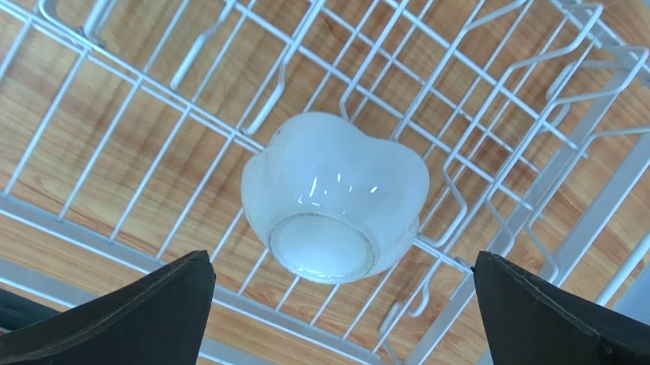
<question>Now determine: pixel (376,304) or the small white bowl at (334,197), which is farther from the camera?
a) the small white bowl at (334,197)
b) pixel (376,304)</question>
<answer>b)</answer>
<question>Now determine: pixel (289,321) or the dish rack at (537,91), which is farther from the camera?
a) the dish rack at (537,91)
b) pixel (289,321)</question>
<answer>a)</answer>
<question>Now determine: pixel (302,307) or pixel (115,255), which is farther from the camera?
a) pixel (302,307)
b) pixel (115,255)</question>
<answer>a)</answer>
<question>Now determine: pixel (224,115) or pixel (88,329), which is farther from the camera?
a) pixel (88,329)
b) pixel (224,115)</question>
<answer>b)</answer>
